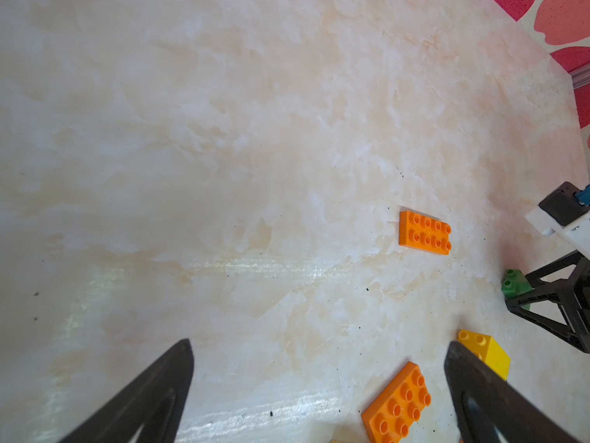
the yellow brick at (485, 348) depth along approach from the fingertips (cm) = 10.1
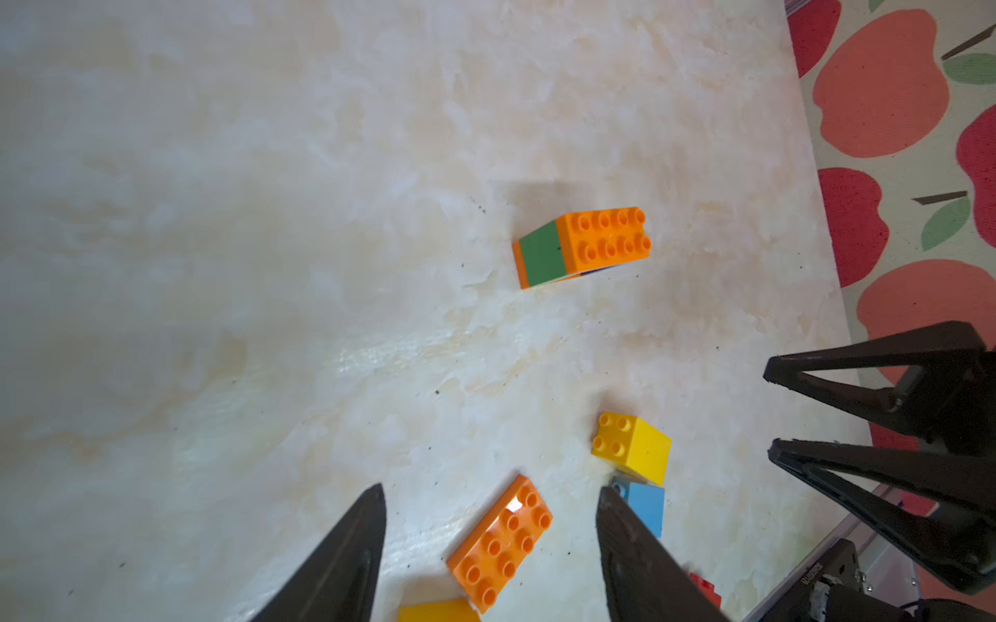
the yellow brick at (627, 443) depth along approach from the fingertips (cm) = 10.5
